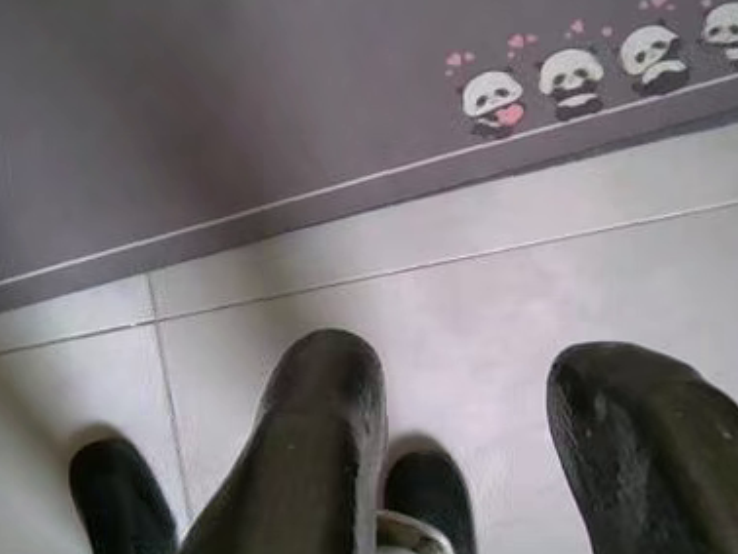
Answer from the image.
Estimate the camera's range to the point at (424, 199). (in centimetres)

Maybe 65.1 centimetres.

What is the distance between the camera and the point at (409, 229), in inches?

I'd say 25.6 inches.

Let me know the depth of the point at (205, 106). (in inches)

26.8 inches, roughly.

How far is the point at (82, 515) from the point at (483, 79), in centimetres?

Approximately 49.1 centimetres.

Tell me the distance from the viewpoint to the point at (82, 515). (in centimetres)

The camera is 64.9 centimetres from the point at (82, 515).

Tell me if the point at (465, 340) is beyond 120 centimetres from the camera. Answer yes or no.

no

